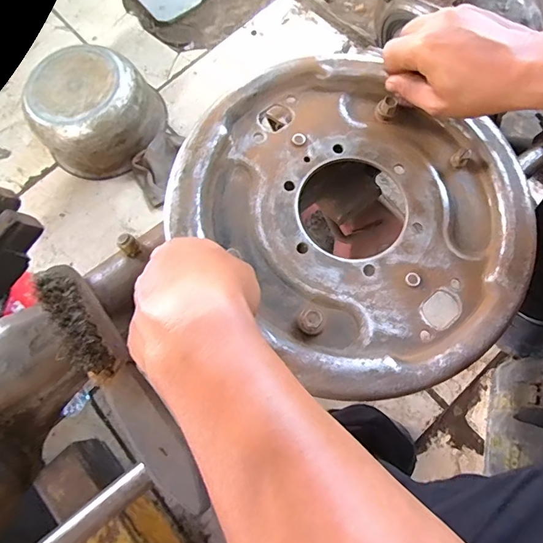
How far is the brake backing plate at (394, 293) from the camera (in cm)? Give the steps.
Endpoints: (237, 88), (482, 355)
Physical span ≈ 30.3 cm
Span in the image = sqrt((482 - 237)^2 + (355 - 88)^2) = 362 px
Focal length ≈ 430 px
Depth = focal length * physical span / span in the image = 430 * 30.3 / 362 = 36.0 cm
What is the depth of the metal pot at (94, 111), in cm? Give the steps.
Endpoints: (38, 63), (130, 169)
Physical span ≈ 26.1 cm
Span in the image = sqrt((130 - 38)^2 + (169 - 63)^2) = 140 px
Depth = focal length * physical span / span in the image = 430 * 26.1 / 140 = 80.2 cm
